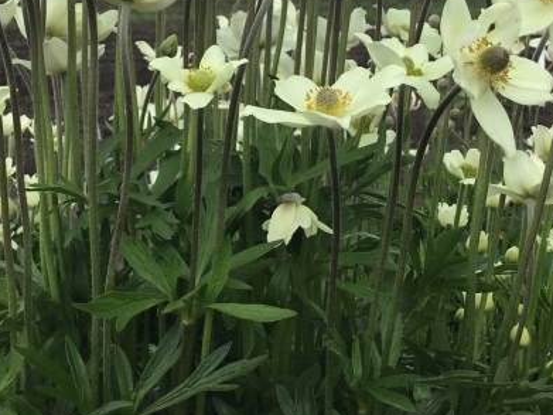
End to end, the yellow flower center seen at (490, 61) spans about 2 cm.
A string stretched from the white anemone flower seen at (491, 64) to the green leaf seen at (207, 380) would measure 18 cm.
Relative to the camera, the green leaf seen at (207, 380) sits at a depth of 60 cm.
